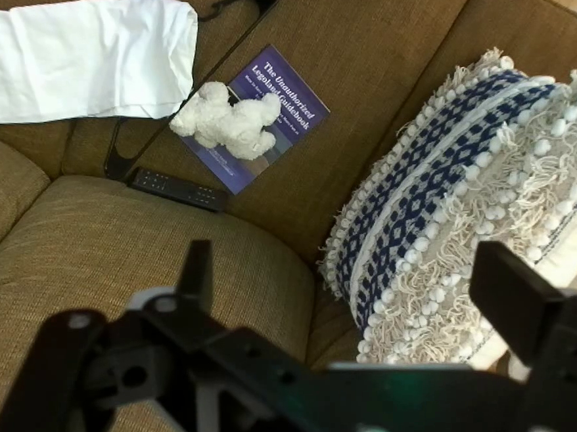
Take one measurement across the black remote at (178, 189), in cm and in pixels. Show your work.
True span ~ 18.3 cm
Edge pixels: (133, 176), (225, 203)
Apparent span = sqrt((225 - 133)**2 + (203 - 176)**2) = 96 px
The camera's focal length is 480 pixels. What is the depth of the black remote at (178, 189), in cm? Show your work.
Depth = focal length * true span / apparent span = 480 * 18.3 / 96 = 91.5 cm
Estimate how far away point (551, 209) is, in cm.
47.3
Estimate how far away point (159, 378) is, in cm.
11.6
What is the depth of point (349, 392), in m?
0.078
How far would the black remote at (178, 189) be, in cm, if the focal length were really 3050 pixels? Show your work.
Depth = focal length * true span / apparent span = 3050 * 18.3 / 96 = 581.4 cm
